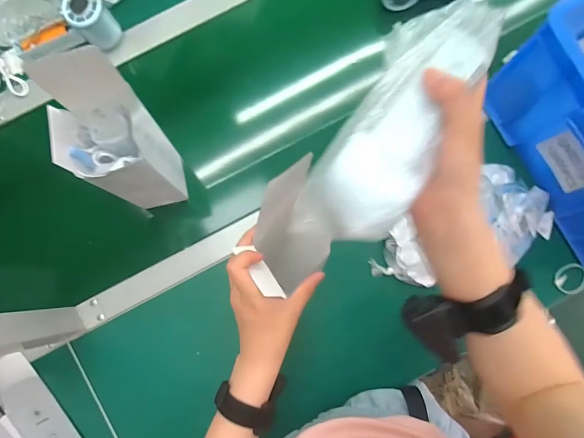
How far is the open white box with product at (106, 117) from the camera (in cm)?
41.3
